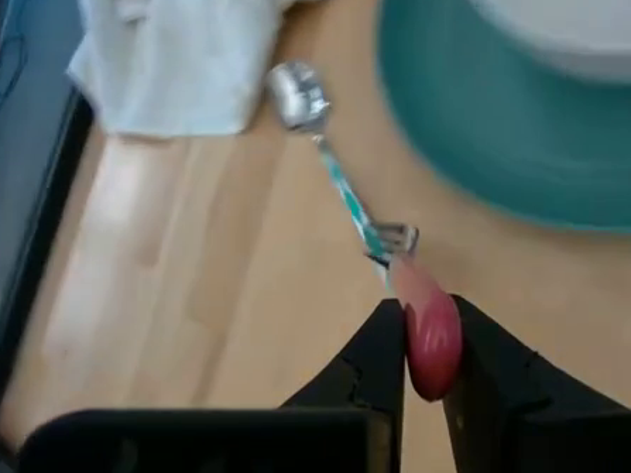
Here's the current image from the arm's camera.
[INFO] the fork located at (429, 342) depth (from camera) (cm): 8.0
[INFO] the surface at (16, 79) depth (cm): 251.2
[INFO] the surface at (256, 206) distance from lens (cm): 33.1
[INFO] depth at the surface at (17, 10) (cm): 266.3
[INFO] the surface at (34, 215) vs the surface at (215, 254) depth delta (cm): 11.6
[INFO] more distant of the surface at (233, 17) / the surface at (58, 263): surface at (58, 263)
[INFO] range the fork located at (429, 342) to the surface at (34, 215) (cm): 47.4
